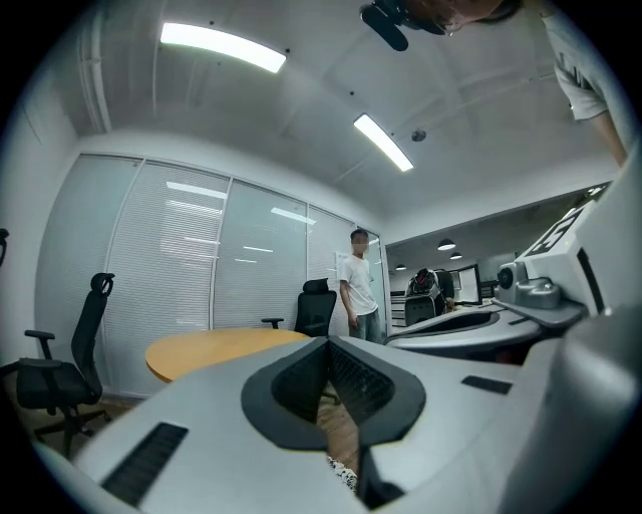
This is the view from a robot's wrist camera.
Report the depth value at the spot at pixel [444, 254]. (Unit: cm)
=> 471.9 centimeters
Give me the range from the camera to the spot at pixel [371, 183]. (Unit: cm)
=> 322.2 centimeters
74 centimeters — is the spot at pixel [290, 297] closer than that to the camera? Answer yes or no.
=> No
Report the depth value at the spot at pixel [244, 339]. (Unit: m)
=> 0.899 meters
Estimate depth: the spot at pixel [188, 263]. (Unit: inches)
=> 45.1 inches
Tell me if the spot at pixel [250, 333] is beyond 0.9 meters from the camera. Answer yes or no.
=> Yes
